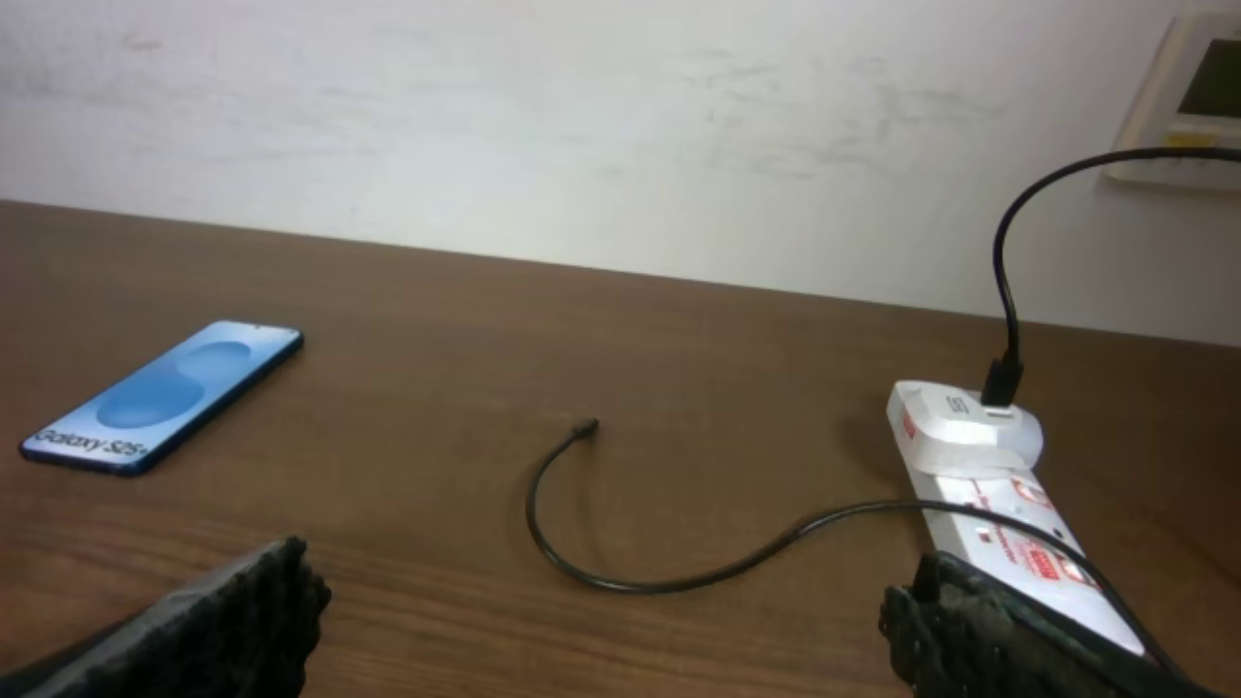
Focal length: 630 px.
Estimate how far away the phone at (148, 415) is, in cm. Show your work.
Real span: about 15.7 cm
Endpoints: (70, 465), (290, 328)
Span in the image = sqrt((290 - 70)^2 + (465 - 328)^2) = 259 px
Depth = focal length * real span / span in the image = 630 * 15.7 / 259 = 38.2 cm
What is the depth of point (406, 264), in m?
0.607
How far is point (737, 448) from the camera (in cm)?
39.6
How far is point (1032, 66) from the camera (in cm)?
50.3
